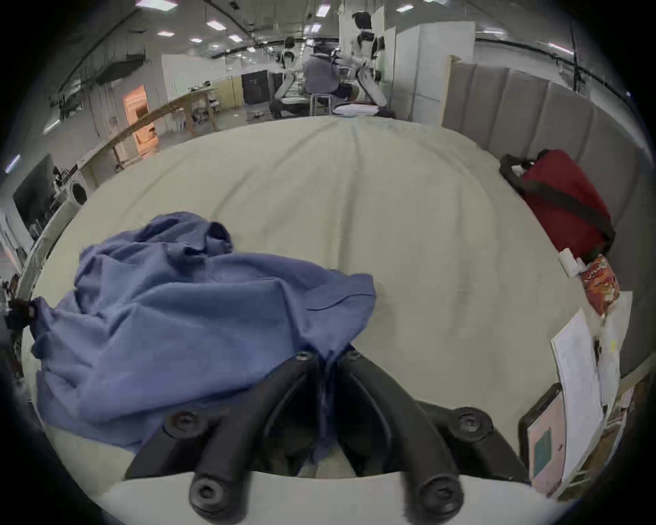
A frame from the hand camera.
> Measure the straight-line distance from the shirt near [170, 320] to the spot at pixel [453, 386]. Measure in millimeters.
Approx. 191 millimeters.
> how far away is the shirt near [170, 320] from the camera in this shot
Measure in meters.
Approx. 0.090 meters.
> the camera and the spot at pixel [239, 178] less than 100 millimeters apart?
No.
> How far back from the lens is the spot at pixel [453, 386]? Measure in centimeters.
Approx. 9.8 centimeters.
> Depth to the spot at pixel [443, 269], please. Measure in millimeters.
Approx. 158 millimeters.
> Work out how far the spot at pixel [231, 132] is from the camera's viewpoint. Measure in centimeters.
Approx. 54.9 centimeters.
